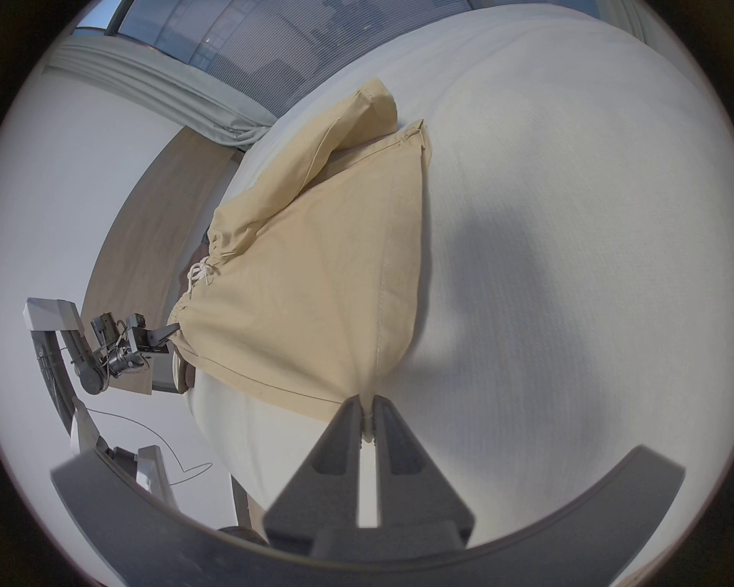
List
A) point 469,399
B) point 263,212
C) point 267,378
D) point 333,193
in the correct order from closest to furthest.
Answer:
1. point 469,399
2. point 267,378
3. point 333,193
4. point 263,212

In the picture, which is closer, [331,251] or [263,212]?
[331,251]

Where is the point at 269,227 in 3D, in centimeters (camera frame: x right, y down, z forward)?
(-13.1, -8.9, 24.4)

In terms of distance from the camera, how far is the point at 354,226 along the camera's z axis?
0.147 meters

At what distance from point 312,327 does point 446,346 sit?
101 millimetres

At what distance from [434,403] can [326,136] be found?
0.234m

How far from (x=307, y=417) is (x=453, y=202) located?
19.1 cm

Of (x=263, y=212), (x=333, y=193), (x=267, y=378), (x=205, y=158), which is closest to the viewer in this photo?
(x=267, y=378)

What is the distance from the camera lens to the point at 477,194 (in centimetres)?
10.9

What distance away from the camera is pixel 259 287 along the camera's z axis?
0.208m

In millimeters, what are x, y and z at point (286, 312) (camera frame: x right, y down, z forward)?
(-73, 17, 174)

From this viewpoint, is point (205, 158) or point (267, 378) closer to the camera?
point (267, 378)

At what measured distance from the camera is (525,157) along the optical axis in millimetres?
92

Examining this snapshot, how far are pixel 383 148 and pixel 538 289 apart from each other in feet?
0.601

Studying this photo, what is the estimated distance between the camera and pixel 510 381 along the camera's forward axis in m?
0.076

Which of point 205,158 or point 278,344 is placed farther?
point 205,158

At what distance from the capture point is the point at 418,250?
12.0cm

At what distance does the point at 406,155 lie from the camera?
0.148m

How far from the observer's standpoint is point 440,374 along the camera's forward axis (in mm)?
97

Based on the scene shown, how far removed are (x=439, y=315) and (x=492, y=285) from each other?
3.3 centimetres

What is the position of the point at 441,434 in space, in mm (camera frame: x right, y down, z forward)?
(39, 73, 86)

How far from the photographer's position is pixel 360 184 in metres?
0.161

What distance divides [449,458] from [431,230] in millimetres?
134
